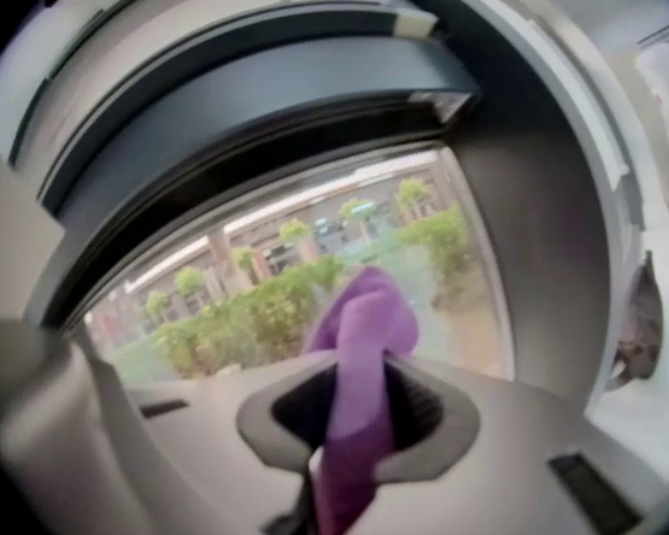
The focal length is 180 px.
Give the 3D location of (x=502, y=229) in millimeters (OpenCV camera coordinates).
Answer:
(164, -38, 134)

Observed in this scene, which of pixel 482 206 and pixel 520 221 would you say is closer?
pixel 520 221

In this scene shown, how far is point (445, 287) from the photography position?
18.3cm

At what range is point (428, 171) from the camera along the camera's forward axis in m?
0.171

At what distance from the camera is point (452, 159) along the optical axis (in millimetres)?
151

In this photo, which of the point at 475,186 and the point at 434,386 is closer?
the point at 434,386

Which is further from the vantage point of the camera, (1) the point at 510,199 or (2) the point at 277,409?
(1) the point at 510,199

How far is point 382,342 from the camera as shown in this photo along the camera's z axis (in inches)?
3.98

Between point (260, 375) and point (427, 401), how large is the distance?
0.073 m

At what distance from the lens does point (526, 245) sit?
0.370 feet

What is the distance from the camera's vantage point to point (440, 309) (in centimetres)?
18.6

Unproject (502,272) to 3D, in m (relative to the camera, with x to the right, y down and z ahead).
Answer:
(0.184, 0.007, 0.152)

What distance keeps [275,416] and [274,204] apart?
6.42 inches

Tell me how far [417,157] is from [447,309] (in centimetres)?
17.6

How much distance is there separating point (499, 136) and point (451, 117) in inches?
2.05

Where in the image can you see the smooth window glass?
[257, 293]

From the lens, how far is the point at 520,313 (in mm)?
141

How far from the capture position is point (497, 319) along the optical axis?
16.8 cm
